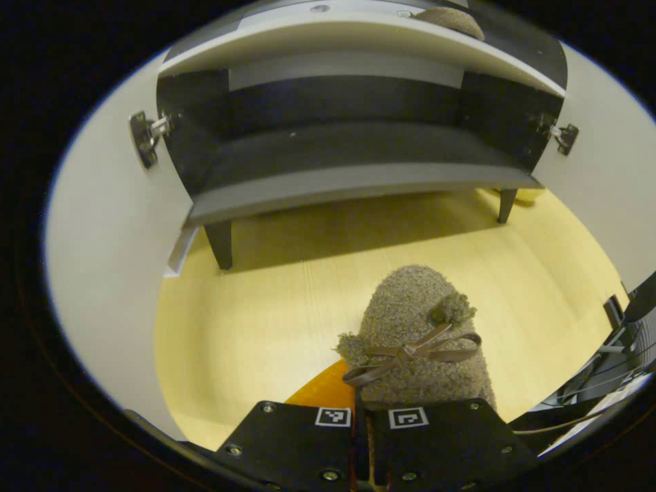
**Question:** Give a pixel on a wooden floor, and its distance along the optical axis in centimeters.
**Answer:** (x=255, y=321), 20.0 cm

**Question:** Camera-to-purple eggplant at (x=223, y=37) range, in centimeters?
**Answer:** not in this picture

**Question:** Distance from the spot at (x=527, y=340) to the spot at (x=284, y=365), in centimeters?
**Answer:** roughly 25.0 cm

